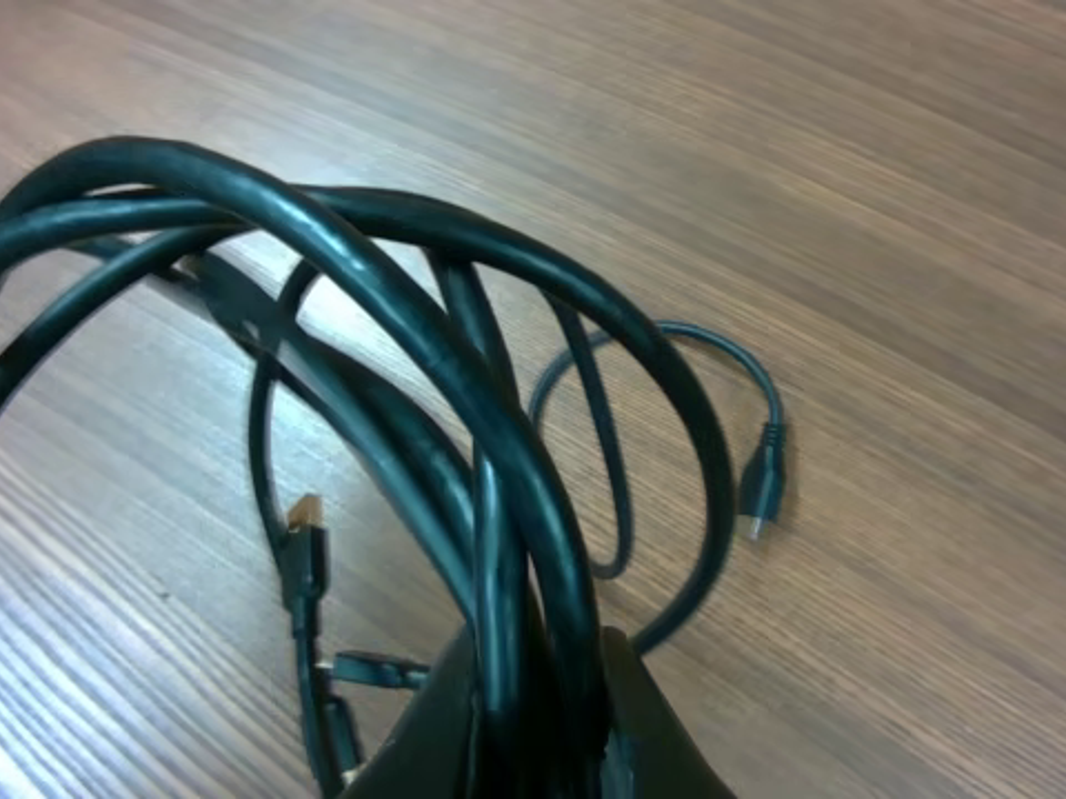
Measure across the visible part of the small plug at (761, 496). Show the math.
True size ≈ 5.0 cm
Edge pixels: (758, 538), (767, 425)
Size in the image = sqrt((767 - 758)^2 + (538 - 425)^2) = 113 px
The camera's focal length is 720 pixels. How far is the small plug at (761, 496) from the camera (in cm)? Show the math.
Distance from the camera = focal length * true size / size in the image = 720 * 5.0 / 113 = 31.9 cm
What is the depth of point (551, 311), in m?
0.35
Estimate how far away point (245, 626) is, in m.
0.32
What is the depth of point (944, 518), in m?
0.31
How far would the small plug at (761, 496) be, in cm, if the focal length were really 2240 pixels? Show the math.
Distance from the camera = focal length * true size / size in the image = 2240 * 5.0 / 113 = 99.1 cm
